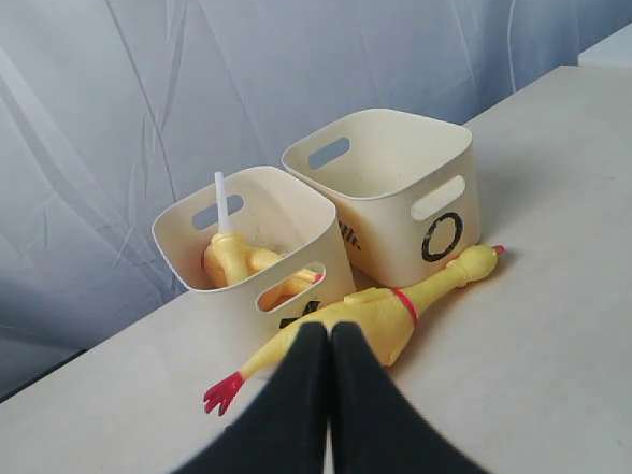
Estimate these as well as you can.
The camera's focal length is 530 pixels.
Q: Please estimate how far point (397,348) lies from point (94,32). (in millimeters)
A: Around 586 mm, point to point.
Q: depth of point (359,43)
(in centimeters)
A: Maybe 93.0 cm.
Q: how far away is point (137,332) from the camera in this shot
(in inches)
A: Close to 29.5 in.
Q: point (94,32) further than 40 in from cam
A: No
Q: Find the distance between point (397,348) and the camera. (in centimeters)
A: 53.8 cm or so.
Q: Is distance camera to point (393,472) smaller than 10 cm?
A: Yes
